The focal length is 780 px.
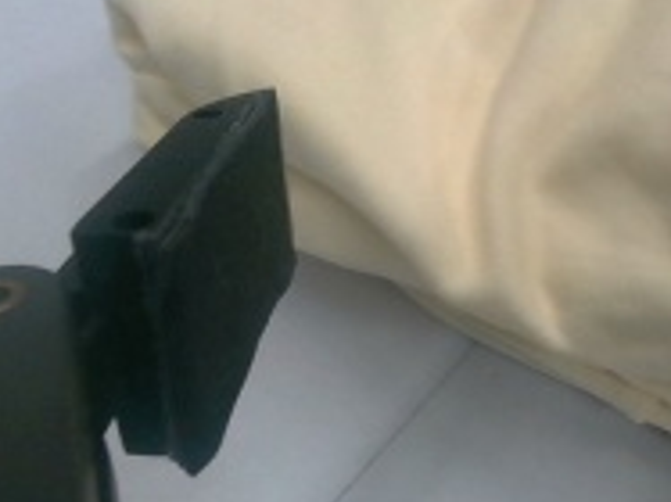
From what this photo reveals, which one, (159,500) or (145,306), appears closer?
(145,306)

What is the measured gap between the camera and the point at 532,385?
0.191 m

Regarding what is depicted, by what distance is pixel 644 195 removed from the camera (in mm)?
138

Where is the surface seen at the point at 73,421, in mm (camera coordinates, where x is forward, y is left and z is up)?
(65, 20, -13)

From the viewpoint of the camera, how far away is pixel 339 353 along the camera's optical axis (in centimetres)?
19.4

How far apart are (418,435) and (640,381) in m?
0.053

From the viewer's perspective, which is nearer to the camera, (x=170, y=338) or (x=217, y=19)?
(x=170, y=338)

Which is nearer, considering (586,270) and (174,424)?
(174,424)

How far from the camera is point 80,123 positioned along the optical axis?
0.224 metres

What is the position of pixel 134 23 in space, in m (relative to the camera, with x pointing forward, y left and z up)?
(0.177, 0.043, 0.050)

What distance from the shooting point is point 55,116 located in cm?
22.4

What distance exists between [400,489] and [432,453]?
0.037 feet

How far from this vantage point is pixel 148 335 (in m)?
0.081

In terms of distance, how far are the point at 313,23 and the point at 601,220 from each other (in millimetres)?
73

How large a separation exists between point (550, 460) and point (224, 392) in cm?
11.4

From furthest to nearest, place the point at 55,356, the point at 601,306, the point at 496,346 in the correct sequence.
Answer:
the point at 496,346 > the point at 601,306 > the point at 55,356

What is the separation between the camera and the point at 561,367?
0.590 feet

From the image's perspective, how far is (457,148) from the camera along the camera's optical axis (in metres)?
0.156

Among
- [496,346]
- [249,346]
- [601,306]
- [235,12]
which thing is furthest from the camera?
[496,346]

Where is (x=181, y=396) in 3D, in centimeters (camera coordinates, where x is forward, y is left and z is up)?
(8.5, 1.6, -1.5)

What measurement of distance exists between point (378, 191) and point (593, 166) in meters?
0.042

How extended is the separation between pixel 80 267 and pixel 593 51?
0.363 feet

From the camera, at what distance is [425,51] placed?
162mm
